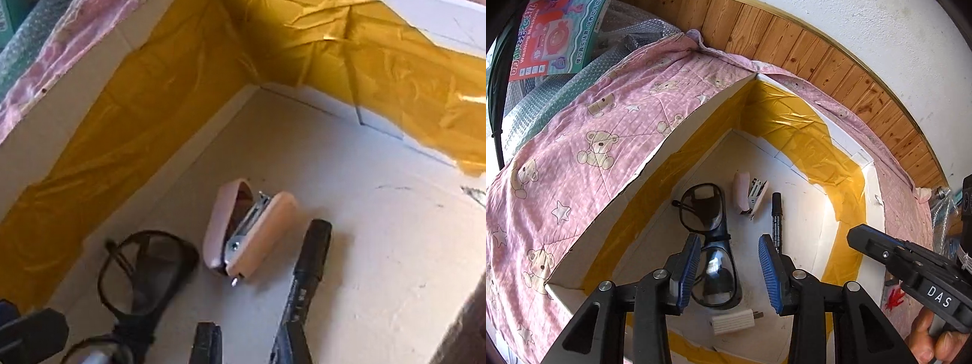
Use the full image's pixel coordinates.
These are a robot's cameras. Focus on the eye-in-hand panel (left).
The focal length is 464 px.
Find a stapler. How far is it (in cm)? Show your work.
Location: (249, 232)
Endpoints: (209, 220), (277, 243)
Apparent span = √((277 − 209)² + (243 − 220)²) = 72 px
Real span ≈ 4.2 cm
Depth = focal length × real span ÷ apparent span = 464 × 4.2 ÷ 72 = 27.1 cm
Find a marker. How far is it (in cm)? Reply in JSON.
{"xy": [306, 267], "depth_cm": 24.9}
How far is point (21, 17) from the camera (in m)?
0.54
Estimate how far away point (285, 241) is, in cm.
27.1
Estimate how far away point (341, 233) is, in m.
0.26
